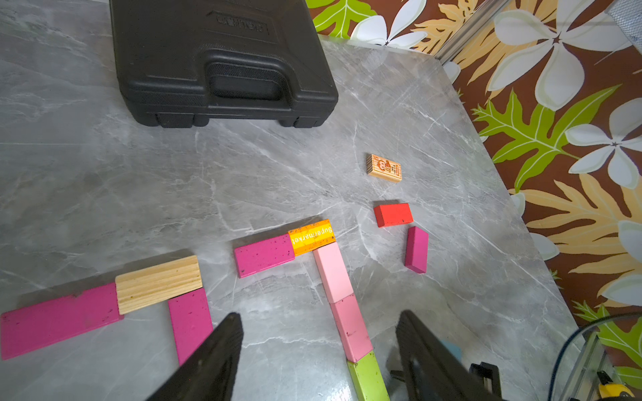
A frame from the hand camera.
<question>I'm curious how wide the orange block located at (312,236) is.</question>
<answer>about 2.8 centimeters</answer>
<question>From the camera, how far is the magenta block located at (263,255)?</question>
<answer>about 23.7 centimeters</answer>
